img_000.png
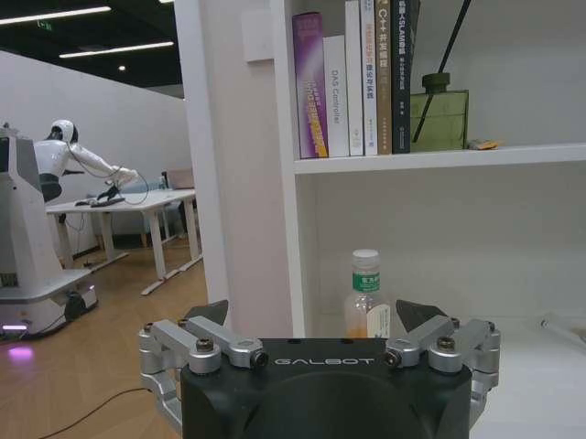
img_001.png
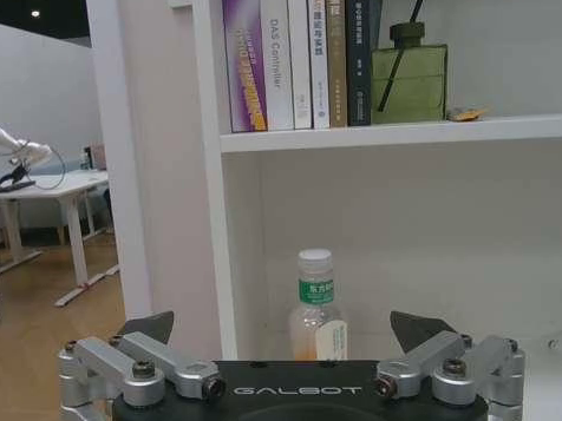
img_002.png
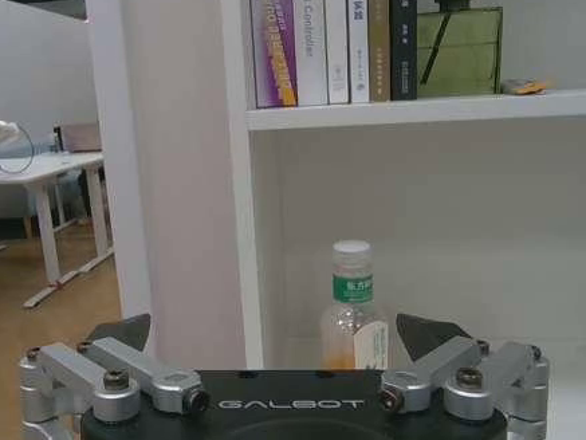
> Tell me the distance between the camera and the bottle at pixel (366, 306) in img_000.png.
Approx. 53.5 cm.
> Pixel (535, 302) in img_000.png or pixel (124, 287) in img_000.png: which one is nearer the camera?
Pixel (535, 302) in img_000.png.
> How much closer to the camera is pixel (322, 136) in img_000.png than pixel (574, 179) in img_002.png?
17.8 cm.
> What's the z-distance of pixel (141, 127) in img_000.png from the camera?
Approx. 504.3 cm.
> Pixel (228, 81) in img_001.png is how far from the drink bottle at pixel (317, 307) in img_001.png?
Approx. 28.2 cm.
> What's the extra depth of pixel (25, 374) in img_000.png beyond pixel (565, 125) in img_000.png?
Approx. 131.0 cm.
